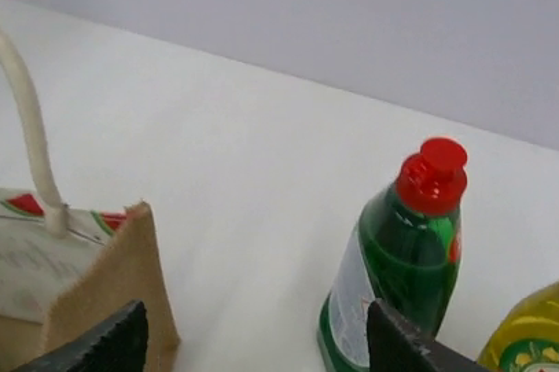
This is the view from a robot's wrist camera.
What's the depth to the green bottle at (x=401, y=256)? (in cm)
26.0 cm.
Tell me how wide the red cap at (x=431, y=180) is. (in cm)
2.8 cm.
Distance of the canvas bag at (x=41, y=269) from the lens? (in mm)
337 mm.
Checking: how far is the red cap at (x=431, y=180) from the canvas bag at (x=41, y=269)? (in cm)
24.1 cm.
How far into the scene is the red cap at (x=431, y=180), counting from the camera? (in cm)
23.5 cm.
